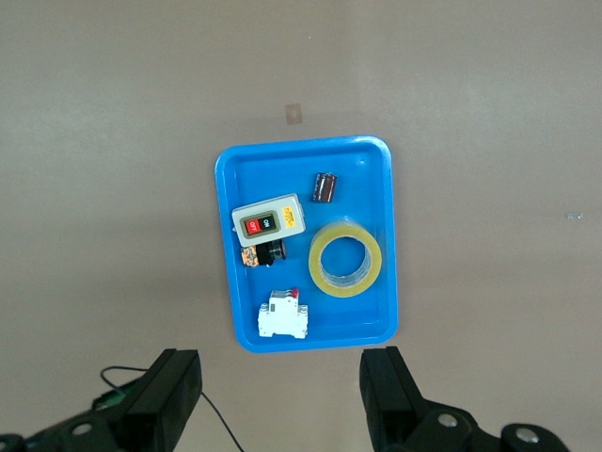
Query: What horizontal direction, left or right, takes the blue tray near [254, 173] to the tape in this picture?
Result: right
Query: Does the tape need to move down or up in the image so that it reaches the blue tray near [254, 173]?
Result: up
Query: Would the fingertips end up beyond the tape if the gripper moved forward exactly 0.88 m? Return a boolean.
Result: True
